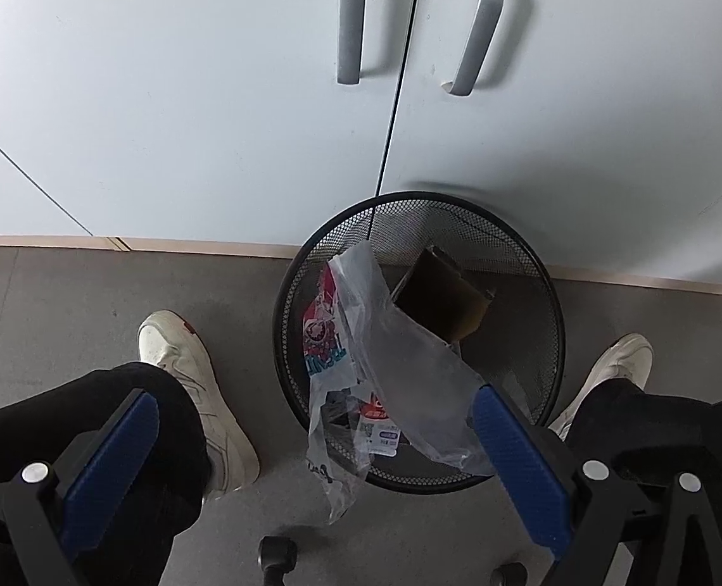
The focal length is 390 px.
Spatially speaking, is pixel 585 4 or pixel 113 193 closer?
pixel 585 4

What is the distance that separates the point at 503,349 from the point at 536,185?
1.001 ft

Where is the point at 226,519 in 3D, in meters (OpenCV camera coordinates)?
(-0.188, 0.337, 0.480)

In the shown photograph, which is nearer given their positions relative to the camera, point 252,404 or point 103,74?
point 103,74

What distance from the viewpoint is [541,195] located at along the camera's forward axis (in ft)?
1.207

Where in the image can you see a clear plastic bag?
(399,357)

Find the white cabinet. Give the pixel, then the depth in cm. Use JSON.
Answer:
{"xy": [190, 78], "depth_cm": 22.7}

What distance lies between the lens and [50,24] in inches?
5.78

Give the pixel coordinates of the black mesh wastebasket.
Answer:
(539, 312)

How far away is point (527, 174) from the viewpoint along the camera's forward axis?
0.335 meters

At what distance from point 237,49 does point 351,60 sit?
77mm

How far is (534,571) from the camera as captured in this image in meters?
0.485

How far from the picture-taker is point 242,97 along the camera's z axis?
250 millimetres

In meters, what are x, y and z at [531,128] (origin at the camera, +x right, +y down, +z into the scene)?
(0.141, -0.129, 0.273)

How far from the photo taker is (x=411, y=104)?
0.259 meters

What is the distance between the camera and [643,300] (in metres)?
0.645

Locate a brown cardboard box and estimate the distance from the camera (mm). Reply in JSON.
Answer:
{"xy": [444, 300], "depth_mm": 416}

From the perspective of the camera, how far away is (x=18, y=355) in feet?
1.656

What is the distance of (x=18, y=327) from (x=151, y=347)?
0.343 meters

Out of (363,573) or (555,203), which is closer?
(555,203)

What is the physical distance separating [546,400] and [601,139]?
22.8 centimetres
